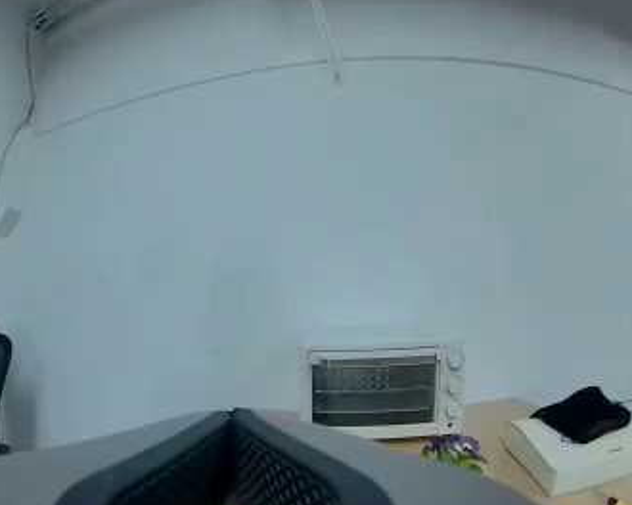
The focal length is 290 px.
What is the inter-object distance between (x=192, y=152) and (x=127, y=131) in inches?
14.87

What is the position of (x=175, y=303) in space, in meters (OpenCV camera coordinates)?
(-0.503, 0.184, 0.946)

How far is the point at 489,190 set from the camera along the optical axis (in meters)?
1.052

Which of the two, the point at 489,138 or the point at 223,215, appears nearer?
the point at 223,215

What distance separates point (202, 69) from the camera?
1128mm

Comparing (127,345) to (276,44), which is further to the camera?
(276,44)

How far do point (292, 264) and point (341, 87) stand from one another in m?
0.743

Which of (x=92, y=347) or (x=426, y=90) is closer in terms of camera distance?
(x=92, y=347)

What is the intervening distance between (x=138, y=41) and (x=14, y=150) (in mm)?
920

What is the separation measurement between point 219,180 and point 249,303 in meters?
0.475

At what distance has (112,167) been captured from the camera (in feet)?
3.406

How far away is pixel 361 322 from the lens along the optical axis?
95.9 cm

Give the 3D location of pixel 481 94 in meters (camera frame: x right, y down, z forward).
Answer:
(0.718, -0.651, 1.128)

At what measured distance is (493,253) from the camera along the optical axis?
3.321 ft

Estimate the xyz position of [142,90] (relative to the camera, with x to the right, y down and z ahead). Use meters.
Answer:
(-0.768, -0.793, 1.110)

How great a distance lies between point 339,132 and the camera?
1076 millimetres

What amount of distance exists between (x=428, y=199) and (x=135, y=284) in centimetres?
112.7

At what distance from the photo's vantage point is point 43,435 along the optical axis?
80.4 cm

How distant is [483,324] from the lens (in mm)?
970

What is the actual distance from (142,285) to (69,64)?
4.970 ft

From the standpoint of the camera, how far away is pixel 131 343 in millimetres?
913
